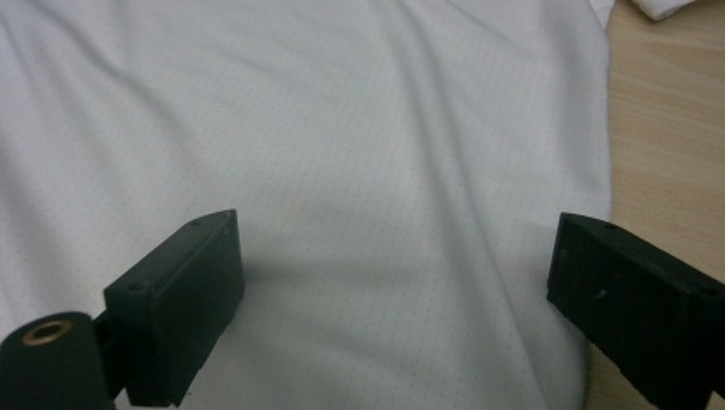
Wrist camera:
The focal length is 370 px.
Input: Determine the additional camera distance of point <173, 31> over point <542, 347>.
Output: Around 5.0 cm
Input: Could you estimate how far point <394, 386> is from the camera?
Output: Around 10.7 cm
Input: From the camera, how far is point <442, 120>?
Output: Around 14.1 cm
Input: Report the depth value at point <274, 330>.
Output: Around 11.4 cm
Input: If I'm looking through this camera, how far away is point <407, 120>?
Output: Around 14.0 cm
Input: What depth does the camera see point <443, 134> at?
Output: Around 13.9 cm
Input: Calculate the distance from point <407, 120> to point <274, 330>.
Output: Around 8.7 cm
